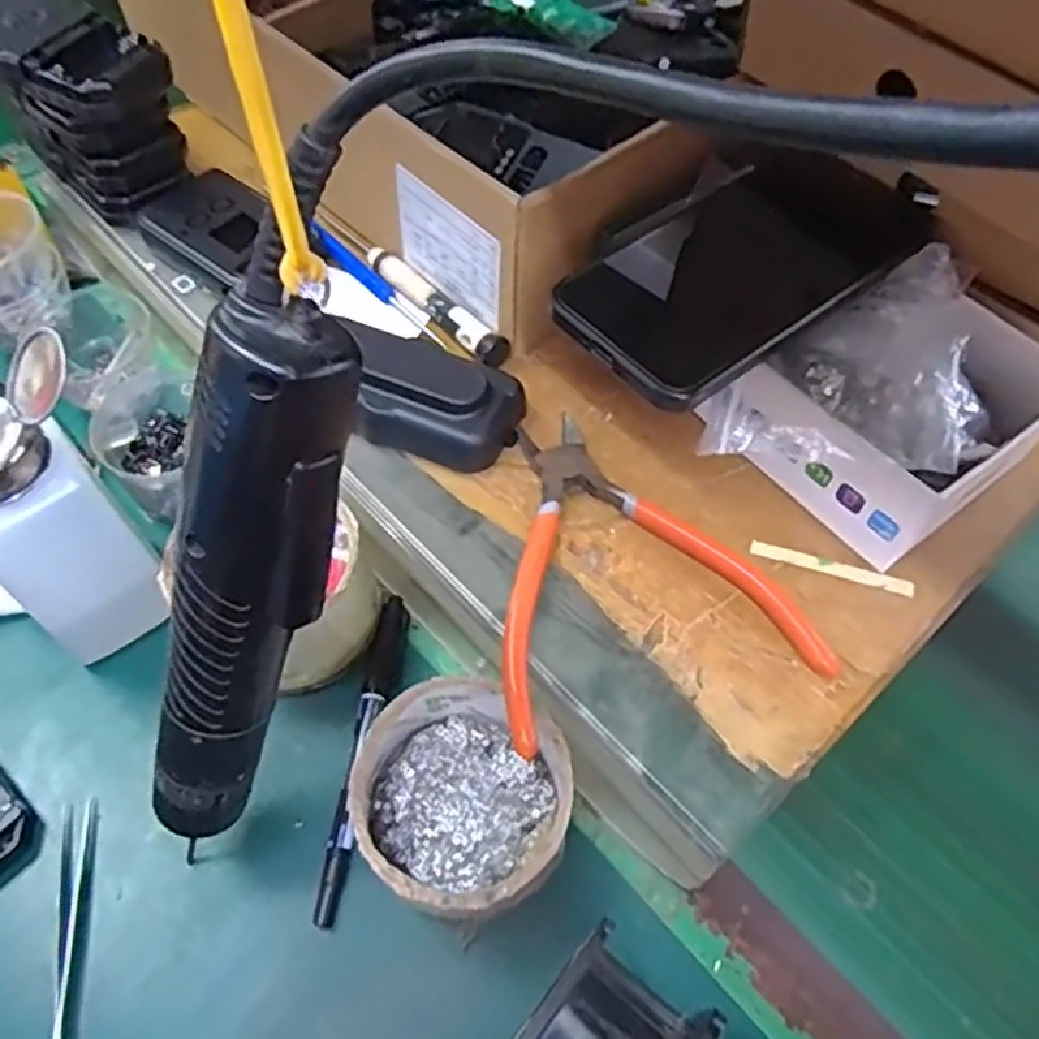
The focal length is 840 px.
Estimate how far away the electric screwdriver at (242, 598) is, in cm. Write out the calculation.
Edges: (289, 301), (206, 837)
Physical size across the line of sight ≈ 15.8 cm
Size in the image = √((289 − 206)² + (837 − 301)²) = 542 px
Depth = focal length × physical size ÷ size in the image = 840 × 15.8 ÷ 542 = 24.5 cm
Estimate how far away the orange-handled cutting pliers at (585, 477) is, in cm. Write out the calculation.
Edges: (526, 434), (526, 761)
Physical size across the line of sight ≈ 13.4 cm
Size in the image = 761 − 434 = 327 px
Depth = focal length × physical size ÷ size in the image = 840 × 13.4 ÷ 327 = 34.4 cm
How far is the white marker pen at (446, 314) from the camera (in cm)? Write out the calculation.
Edges: (366, 253), (506, 360)
Physical size across the line of sight ≈ 8.8 cm
Size in the image = √((506 − 366)² + (360 − 253)²) = 176 px
Depth = focal length × physical size ÷ size in the image = 840 × 8.8 ÷ 176 = 42.0 cm
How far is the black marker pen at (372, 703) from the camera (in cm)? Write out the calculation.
Edges: (397, 595), (330, 928)
Physical size across the line of sight ≈ 14.6 cm
Size in the image = √((397 − 330)² + (928 − 595)²) = 340 px
Depth = focal length × physical size ÷ size in the image = 840 × 14.6 ÷ 340 = 36.1 cm
